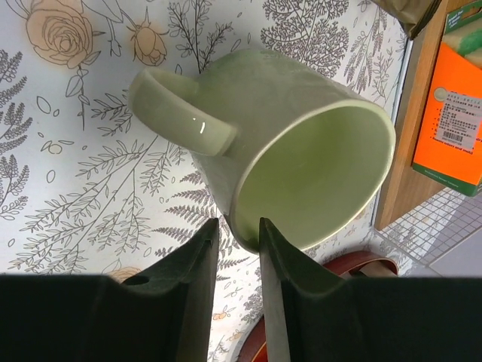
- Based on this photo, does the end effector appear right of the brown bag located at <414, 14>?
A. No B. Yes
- A
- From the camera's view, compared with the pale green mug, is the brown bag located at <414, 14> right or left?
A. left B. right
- B
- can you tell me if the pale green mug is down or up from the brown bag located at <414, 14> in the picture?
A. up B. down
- B
